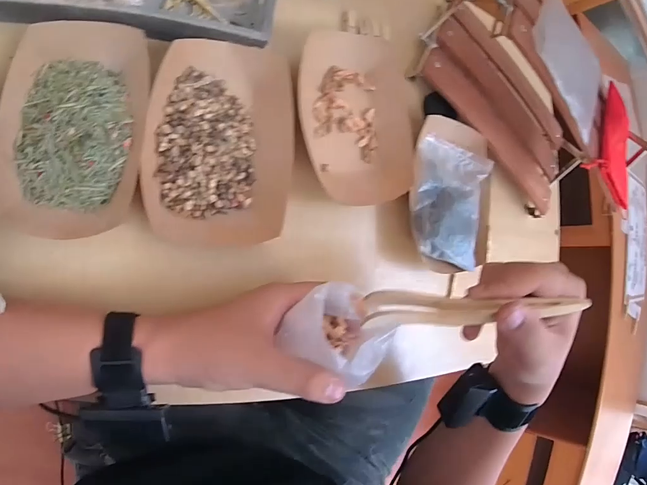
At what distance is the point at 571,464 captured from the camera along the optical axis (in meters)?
0.687

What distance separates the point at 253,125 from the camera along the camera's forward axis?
0.324m

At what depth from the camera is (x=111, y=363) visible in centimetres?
22.2

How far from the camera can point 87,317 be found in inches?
9.09

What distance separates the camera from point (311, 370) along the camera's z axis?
0.797ft

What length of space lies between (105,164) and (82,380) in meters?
0.157

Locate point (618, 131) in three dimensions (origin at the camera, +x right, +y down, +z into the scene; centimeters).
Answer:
(38.9, -13.6, 39.0)

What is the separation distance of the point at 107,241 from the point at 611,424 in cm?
107.4

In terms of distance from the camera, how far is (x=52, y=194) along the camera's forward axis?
241mm

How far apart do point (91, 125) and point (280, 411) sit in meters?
0.443

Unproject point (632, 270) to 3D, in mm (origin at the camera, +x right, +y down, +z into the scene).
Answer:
(703, 79, 685)

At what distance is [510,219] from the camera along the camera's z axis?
1.696 feet

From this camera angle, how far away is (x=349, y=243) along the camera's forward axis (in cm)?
38.9

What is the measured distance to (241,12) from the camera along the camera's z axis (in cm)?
31.0

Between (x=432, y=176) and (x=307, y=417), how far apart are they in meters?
0.372

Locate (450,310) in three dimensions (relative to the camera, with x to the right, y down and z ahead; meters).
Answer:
(0.082, 0.045, 0.241)
